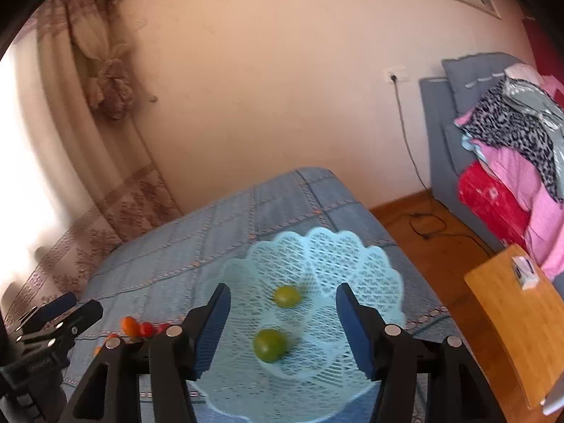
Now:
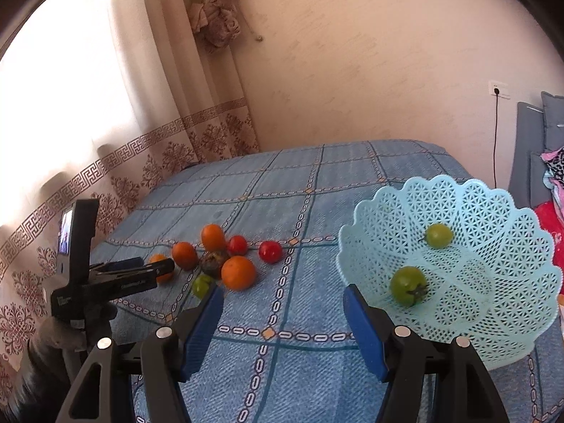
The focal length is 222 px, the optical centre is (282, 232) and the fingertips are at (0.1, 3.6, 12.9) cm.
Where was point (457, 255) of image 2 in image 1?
[308, 305]
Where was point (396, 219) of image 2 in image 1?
[246, 285]
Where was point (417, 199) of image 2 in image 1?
[265, 261]
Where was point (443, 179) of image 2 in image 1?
[286, 236]
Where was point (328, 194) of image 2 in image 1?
[209, 264]
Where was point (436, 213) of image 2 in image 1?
[286, 268]
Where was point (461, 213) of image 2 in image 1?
[311, 262]
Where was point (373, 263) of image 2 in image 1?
[226, 331]
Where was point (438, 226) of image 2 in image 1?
[284, 288]
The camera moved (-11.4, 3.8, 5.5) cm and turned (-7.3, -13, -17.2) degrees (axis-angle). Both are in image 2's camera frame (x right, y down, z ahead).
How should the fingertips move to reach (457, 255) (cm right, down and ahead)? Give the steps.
In image 1: (308, 305)
Lens distortion: too large to triangulate
Depth ~ 16.5 cm
Right of the camera ~ 17.1 cm
Down from the camera ~ 2.3 cm
Offset = (right, down, depth) - fingertips = (17.1, 2.3, 16.5) - (0.1, 3.6, 12.9) = (17.0, -1.3, 3.6) cm
Between the fingers? no
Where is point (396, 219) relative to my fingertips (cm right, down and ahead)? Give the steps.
In image 1: (246, 285)
Lens distortion: too large to triangulate
Depth ~ 20.3 cm
Right of the camera ~ 11.5 cm
Down from the camera ~ -1.3 cm
Offset = (right, down, depth) - fingertips = (11.5, -1.3, 20.3) - (0.1, 3.6, 12.9) = (11.4, -4.9, 7.4) cm
Between the fingers? no
